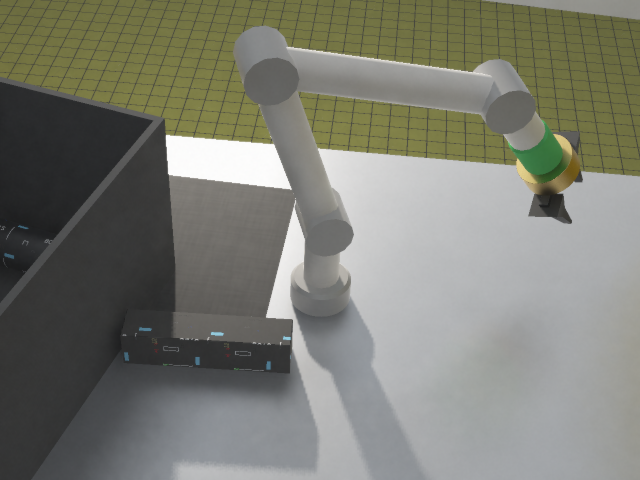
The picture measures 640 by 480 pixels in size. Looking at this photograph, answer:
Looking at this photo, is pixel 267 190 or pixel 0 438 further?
pixel 267 190

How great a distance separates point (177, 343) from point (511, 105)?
16.74 inches

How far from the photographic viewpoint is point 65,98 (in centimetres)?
115.9

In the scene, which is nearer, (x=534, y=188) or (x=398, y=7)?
(x=534, y=188)

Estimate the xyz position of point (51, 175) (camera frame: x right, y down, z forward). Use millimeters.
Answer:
(-309, -74, 1243)

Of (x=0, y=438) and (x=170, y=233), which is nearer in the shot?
(x=0, y=438)

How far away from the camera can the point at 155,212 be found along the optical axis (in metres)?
1.180

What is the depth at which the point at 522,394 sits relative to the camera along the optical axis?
1160 millimetres

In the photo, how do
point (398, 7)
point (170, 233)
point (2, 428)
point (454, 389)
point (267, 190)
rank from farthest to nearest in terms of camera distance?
1. point (398, 7)
2. point (267, 190)
3. point (170, 233)
4. point (454, 389)
5. point (2, 428)

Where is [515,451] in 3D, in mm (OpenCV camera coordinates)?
(199, 216, 1103)

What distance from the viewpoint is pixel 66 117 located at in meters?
1.176

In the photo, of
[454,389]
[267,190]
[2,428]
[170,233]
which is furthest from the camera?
[267,190]

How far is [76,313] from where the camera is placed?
105.7cm

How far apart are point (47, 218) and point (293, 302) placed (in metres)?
0.316

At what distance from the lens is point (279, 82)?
1.012 meters

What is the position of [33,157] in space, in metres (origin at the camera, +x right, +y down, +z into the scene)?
(-0.327, -0.094, 1.235)

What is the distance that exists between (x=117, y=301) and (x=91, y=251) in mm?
106

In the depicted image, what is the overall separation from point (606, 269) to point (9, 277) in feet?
2.335

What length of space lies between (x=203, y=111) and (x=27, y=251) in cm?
186.8

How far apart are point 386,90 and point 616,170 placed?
79.38 inches

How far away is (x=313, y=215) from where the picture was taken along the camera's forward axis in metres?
1.146

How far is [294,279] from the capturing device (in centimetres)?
123.0

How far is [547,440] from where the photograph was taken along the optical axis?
1115 mm
